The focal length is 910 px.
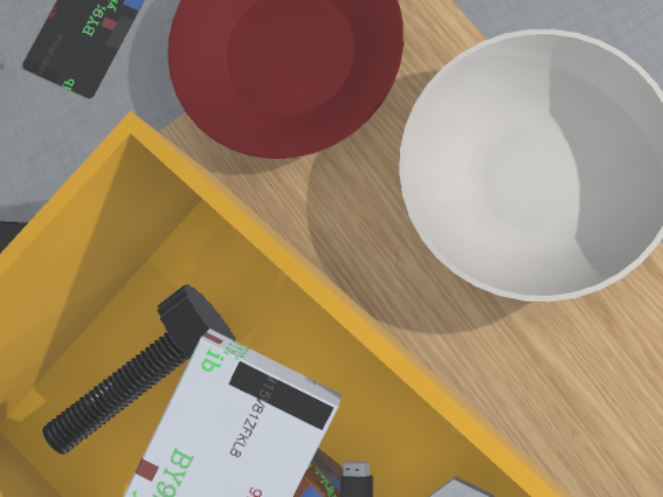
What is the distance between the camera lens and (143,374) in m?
0.497

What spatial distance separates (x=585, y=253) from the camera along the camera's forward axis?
0.483 m

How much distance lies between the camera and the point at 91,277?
49.9 centimetres

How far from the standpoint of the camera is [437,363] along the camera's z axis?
50.2 centimetres

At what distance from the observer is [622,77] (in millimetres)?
475

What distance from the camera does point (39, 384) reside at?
0.540m

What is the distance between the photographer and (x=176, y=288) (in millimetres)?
534

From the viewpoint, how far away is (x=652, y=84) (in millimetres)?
462

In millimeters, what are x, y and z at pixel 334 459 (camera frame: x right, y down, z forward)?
(2, 115, 501)

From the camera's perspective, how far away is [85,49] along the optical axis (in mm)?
576

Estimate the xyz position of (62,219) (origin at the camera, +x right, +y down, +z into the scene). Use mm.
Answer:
(-126, -14, 434)
